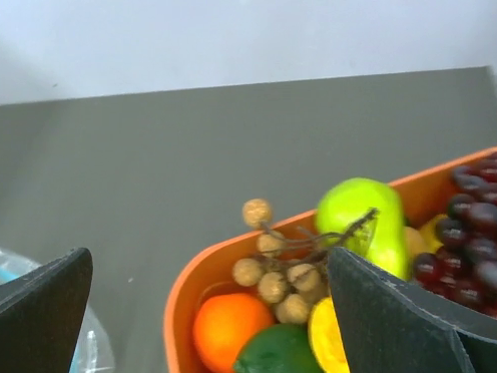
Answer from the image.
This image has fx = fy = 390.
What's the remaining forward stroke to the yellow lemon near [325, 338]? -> 17 mm
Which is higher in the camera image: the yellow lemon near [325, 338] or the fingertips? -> the fingertips
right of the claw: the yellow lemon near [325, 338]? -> yep
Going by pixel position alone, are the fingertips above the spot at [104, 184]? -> nope
